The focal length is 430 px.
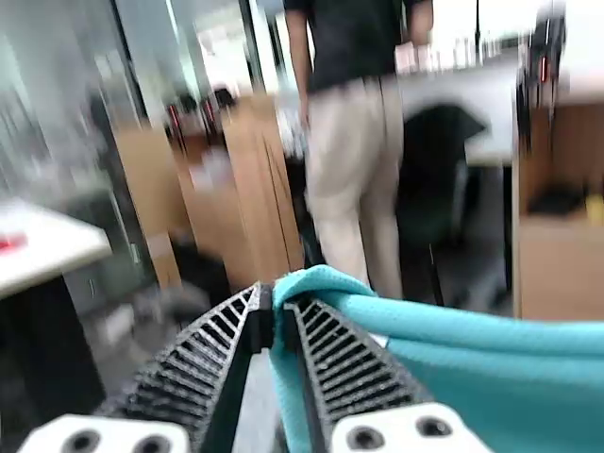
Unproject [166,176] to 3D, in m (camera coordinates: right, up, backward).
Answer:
(-0.637, 0.237, -2.204)

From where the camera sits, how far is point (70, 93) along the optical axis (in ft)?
7.552

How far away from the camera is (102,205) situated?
240.3cm

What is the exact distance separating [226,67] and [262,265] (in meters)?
1.448

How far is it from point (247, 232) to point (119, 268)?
3.313ft

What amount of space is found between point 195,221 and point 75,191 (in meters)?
0.748

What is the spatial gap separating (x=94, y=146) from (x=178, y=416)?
8.436 ft

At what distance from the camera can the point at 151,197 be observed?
2.166m

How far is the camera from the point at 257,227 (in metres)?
1.704

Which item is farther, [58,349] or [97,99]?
[97,99]

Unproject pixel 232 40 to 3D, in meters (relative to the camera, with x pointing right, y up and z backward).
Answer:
(-0.341, 1.066, -2.524)

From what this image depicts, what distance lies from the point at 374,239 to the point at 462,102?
25.41 inches

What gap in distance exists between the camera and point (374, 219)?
4.287 ft

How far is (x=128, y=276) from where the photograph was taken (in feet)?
7.712

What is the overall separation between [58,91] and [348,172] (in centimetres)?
189.7

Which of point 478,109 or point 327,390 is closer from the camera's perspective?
point 327,390

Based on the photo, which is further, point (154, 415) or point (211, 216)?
point (211, 216)

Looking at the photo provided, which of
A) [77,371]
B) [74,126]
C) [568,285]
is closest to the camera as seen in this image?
[568,285]

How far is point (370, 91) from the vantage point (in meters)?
0.993

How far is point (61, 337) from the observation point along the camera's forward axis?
112.6 cm

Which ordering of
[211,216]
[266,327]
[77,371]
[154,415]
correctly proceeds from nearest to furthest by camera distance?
[154,415] < [266,327] < [77,371] < [211,216]

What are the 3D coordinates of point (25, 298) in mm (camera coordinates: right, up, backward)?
(-658, -189, -1067)

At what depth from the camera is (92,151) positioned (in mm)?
2371
